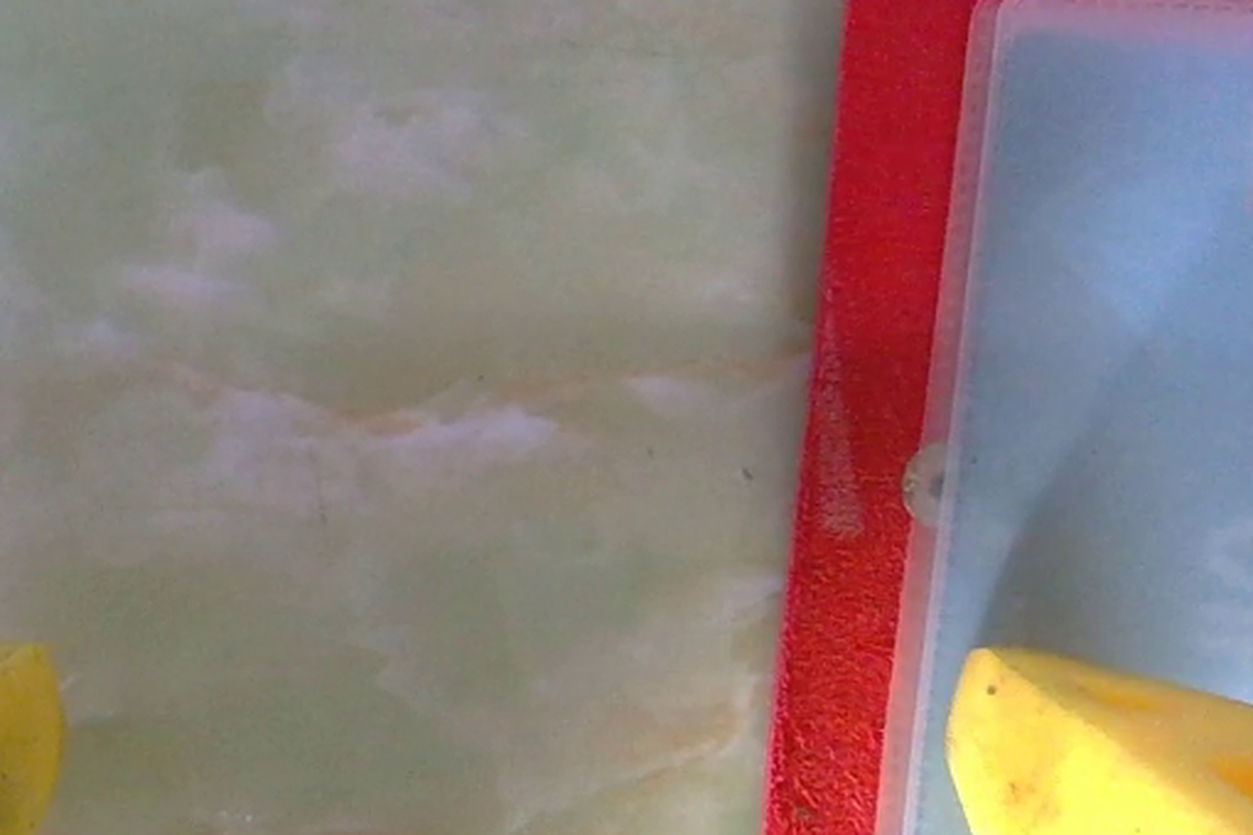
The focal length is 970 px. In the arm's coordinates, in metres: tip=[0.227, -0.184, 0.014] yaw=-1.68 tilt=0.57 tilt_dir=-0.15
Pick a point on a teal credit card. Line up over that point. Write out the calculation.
Teal credit card: at (1094, 509)
Spot straight below the gripper: (501, 629)
Offset right in the picture ≈ 0.060 m
Offset up in the picture ≈ 0.013 m
Picture right, in the arm's axes = (cos(yaw), sin(yaw)) = (cos(-1.68), sin(-1.68)) = (-0.109, -0.994)
Picture up, in the arm's axes = (-sin(yaw), cos(yaw)) = (0.994, -0.109)
Move = offset right × picture right + offset up × picture up = 0.060 × (-0.109, -0.994) + 0.013 × (0.994, -0.109) = (0.006, -0.061) m
Target = tip + move = (0.227, -0.184) + (0.006, -0.061) = (0.233, -0.245) m
Length of the move = √(0.006² + (-0.061)²) = 0.061 m
Lined up already (within 0.02 m)? 0.061 ≥ 0.02, so no
